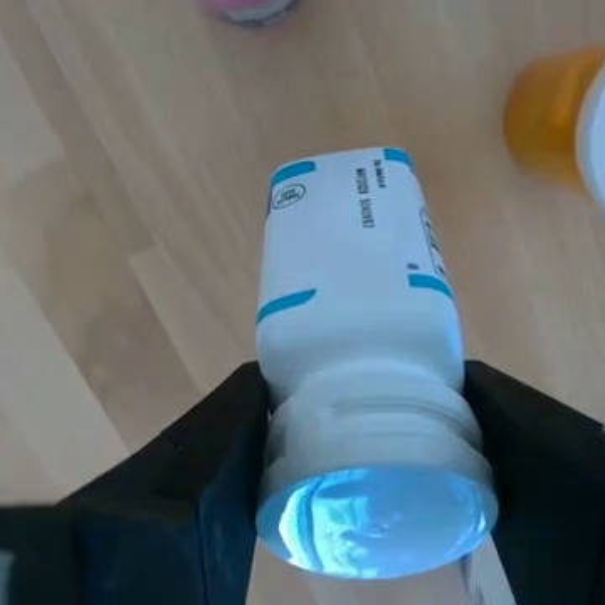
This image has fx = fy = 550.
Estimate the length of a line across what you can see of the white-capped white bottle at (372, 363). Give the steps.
True size ≈ 3.6 cm
Opposite edges: (261, 363), (462, 363)
Apparent size = 462 − 261 = 201 px
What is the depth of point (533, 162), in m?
0.161
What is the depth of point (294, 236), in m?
0.111
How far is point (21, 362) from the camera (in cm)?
25.3
